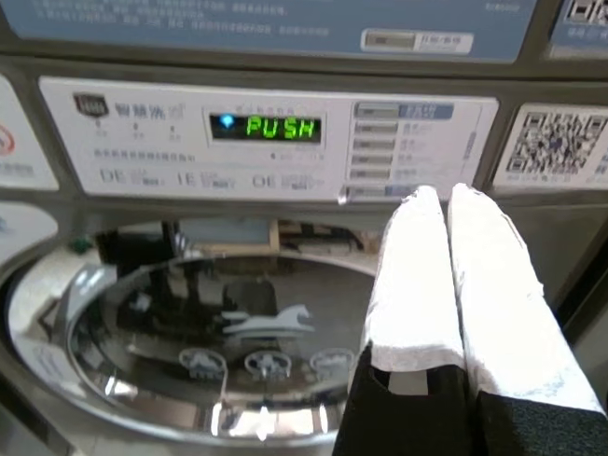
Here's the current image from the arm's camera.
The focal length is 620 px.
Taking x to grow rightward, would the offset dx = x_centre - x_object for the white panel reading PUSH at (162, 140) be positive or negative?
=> positive
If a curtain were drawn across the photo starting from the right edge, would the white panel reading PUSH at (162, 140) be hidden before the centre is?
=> no
